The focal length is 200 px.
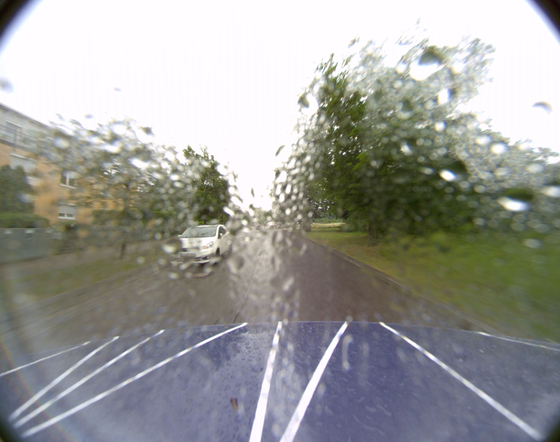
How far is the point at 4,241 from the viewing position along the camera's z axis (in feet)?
24.1

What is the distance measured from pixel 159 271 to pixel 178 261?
86 cm

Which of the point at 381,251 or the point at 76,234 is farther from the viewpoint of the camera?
the point at 76,234

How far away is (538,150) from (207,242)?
59.9 ft

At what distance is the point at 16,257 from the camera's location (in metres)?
7.63

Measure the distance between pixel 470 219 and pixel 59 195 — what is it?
2691cm

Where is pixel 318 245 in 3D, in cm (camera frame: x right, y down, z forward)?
(227, 135, 1201)

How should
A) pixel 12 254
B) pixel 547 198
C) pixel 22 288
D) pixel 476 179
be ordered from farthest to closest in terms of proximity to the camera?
pixel 547 198, pixel 12 254, pixel 476 179, pixel 22 288

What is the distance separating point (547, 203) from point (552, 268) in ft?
19.5

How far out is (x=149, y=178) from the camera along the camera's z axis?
6.47 meters

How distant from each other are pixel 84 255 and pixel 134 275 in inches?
260

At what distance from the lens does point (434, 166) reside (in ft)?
16.3

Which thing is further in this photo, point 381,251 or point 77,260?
point 77,260

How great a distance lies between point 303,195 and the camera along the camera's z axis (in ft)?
76.6

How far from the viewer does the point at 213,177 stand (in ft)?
45.2

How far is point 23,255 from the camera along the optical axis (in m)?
7.83

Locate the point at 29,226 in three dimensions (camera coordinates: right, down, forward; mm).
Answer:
(-10335, 127, 8062)

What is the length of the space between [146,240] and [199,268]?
444 inches

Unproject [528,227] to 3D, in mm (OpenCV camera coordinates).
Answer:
(10062, 174, 7996)

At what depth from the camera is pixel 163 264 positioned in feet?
23.8

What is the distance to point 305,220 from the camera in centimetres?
2302

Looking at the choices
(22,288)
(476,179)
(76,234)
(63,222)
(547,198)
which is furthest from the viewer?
(63,222)

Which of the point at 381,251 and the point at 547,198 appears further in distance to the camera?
the point at 547,198
